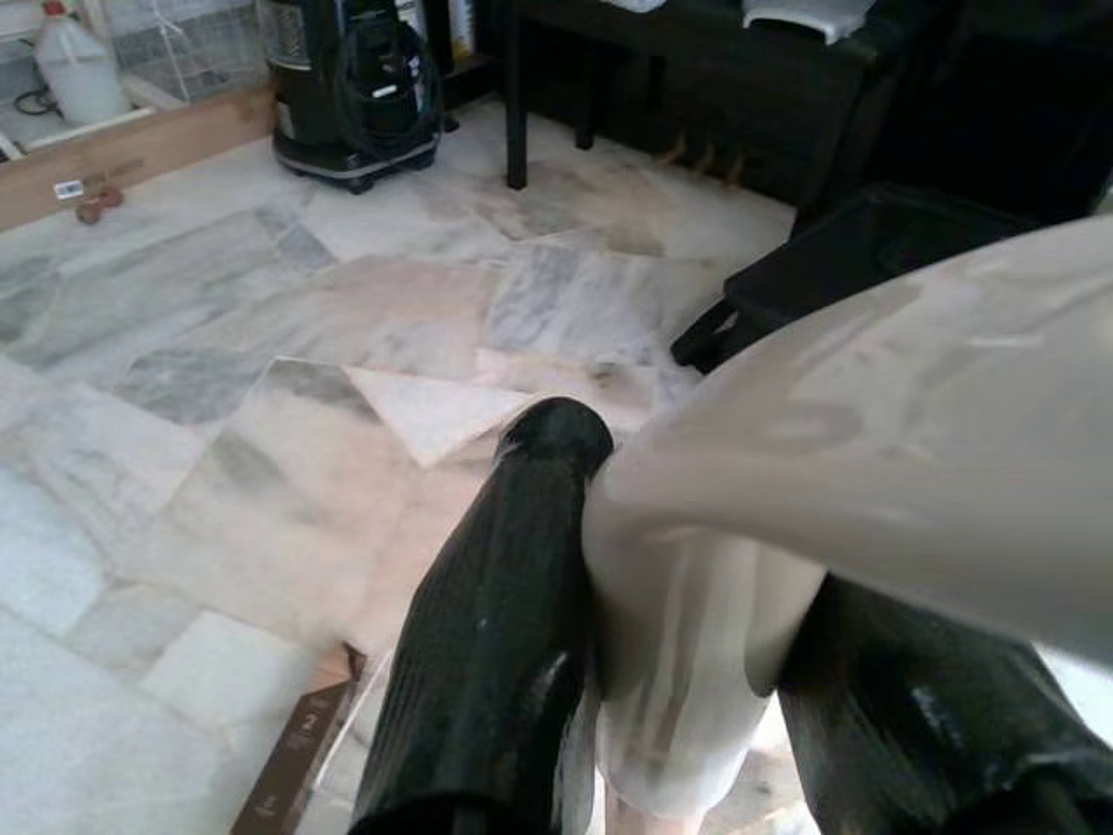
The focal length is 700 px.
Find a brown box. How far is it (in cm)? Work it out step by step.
Position in the image: (272, 809)
Edge pixels: (282, 736), (324, 757)
Size in pixels = √((324 − 282)² + (757 − 736)²) = 47 px
Real size ≈ 4.8 cm
Distance = focal length × real size ÷ size in pixels = 700 × 4.8 ÷ 47 = 71.5 cm
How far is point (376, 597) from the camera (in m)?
0.857
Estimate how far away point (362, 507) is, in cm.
94.6
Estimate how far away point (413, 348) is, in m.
1.177
